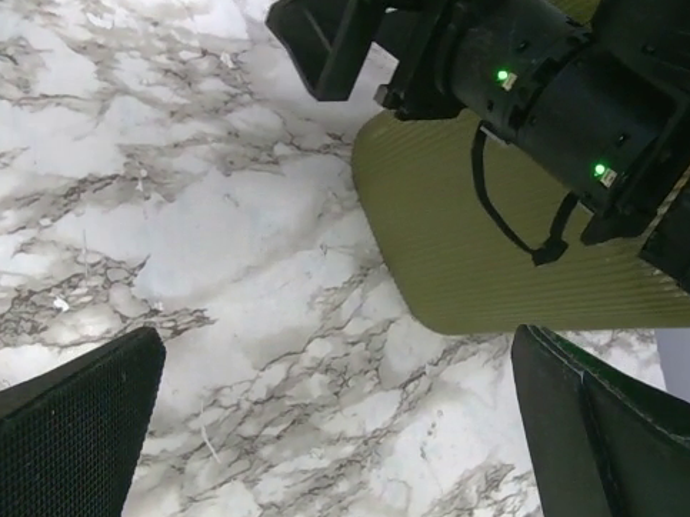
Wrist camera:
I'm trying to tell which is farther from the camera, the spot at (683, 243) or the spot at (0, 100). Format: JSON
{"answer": "spot at (0, 100)"}
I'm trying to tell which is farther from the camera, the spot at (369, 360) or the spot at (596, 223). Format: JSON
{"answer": "spot at (369, 360)"}
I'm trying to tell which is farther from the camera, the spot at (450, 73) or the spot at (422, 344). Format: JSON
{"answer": "spot at (422, 344)"}
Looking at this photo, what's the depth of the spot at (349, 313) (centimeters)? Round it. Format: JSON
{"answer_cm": 47}
